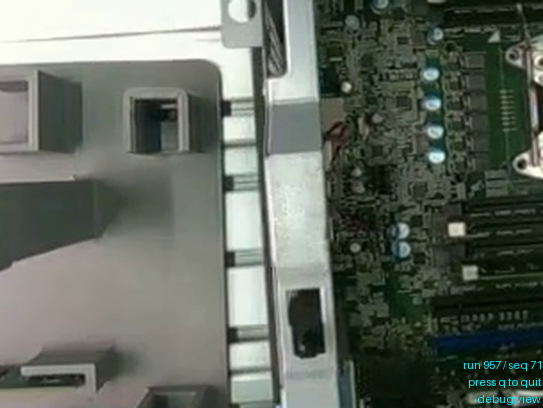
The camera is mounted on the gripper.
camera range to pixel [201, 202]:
37.6 centimetres
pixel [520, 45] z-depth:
34.4 centimetres
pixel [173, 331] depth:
38.0 centimetres
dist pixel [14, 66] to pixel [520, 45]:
26.3 centimetres
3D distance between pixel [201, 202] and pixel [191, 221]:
1.1 centimetres
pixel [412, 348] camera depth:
35.8 centimetres
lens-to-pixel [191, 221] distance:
37.6 centimetres
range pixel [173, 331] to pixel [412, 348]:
12.3 centimetres
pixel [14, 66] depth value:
38.1 centimetres
